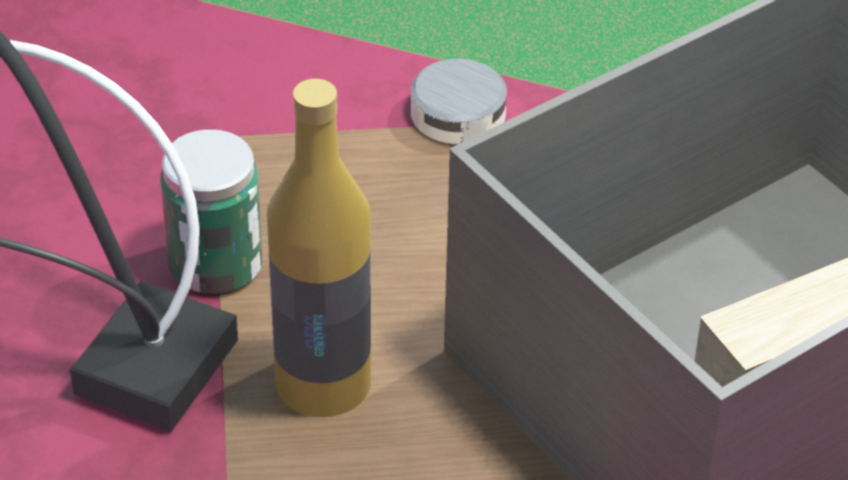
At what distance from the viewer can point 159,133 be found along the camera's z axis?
1.651 metres

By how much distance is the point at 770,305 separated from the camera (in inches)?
66.61

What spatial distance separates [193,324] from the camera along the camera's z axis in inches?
67.99

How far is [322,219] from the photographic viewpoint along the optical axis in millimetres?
1565

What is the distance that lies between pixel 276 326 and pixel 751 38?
1.460 feet

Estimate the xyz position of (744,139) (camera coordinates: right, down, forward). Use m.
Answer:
(0.268, -0.084, 1.826)

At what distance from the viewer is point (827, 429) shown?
1555mm

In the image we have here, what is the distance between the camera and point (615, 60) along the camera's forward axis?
324.0 centimetres

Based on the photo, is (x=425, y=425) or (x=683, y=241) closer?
(x=425, y=425)

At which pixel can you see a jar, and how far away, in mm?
(218, 211), 1726 mm

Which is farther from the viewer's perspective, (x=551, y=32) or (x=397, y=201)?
(x=551, y=32)

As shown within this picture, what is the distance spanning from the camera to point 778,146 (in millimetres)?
1867

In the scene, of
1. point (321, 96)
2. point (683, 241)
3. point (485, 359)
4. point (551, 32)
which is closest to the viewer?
point (321, 96)

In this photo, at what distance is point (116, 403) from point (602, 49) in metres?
1.693

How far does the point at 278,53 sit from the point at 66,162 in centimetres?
46.1

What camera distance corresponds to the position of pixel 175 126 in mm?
1946

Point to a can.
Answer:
(457, 100)

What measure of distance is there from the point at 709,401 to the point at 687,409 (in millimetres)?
31

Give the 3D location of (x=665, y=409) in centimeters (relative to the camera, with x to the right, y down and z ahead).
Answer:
(16.6, 11.6, 149.6)
